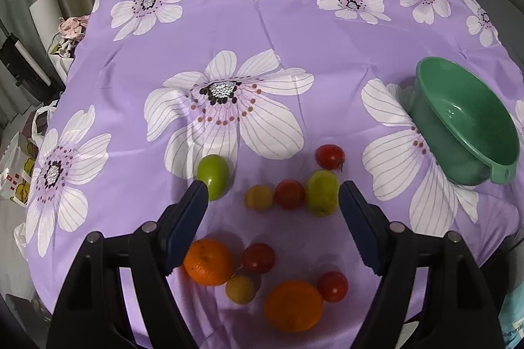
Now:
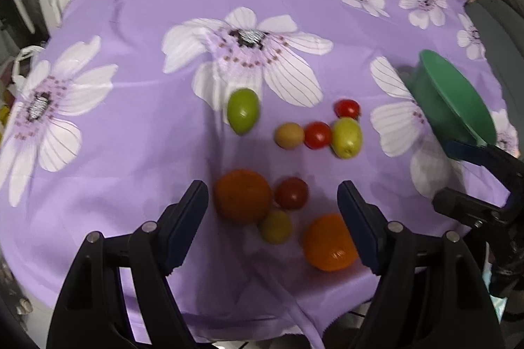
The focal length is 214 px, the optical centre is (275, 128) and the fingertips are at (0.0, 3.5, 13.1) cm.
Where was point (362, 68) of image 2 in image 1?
[351, 98]
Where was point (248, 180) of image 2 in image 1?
[207, 251]
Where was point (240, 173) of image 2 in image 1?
[201, 246]
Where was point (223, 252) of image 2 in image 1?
[195, 307]
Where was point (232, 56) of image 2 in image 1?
[205, 116]
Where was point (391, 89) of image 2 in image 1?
[387, 118]
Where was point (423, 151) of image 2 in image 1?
[425, 188]
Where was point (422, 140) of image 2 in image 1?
[424, 174]
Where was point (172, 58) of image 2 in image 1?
[152, 125]
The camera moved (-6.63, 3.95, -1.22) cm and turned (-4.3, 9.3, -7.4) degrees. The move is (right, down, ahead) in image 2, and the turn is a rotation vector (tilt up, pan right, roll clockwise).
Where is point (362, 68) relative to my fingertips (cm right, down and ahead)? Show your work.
In image 1: (351, 98)
Lens distortion: too large to triangulate
Depth ≈ 28.8 cm
Right of the camera ≈ 12.7 cm
Down from the camera ≈ -8.9 cm
Offset = (right, down, depth) − fingertips = (12.7, -8.9, 28.8) − (0.0, 3.5, 13.1) = (12.7, -12.4, 15.7) cm
Between the fingers? no
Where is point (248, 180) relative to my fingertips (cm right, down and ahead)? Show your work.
In image 1: (207, 251)
Lens distortion: too large to triangulate
Depth ≈ 14.4 cm
Right of the camera = (x − centre x) × depth ÷ focal length = (248 − 275) × 14.4 ÷ 214 = -1.8 cm
Down from the camera = (y − centre y) × depth ÷ focal length = (180 − 128) × 14.4 ÷ 214 = 3.5 cm
Offset = (right, down, depth) − fingertips = (-1.8, 3.5, 14.4) − (0.0, 3.5, 13.1) = (-1.8, 0.0, 1.3) cm
Between the fingers? maybe
